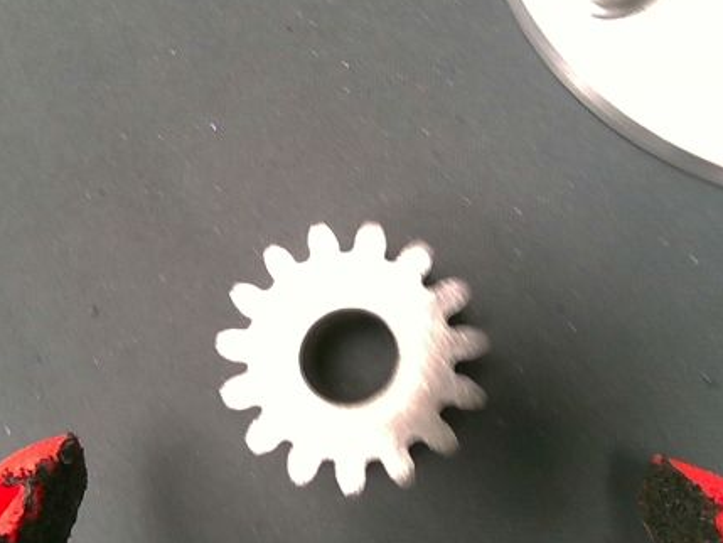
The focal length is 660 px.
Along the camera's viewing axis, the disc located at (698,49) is 4.7 inches out.
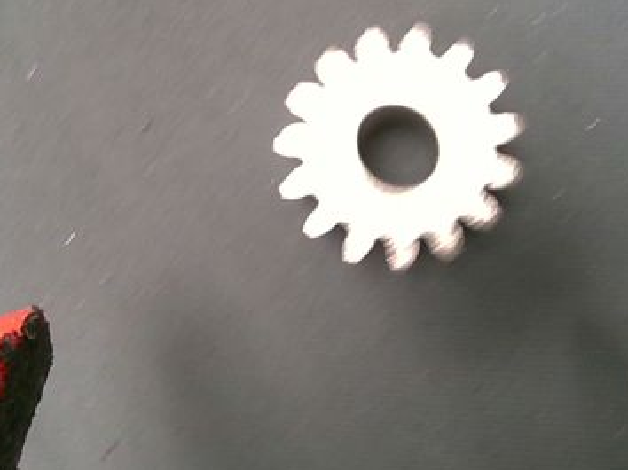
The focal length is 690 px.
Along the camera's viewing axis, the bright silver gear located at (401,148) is 5.5 inches out.
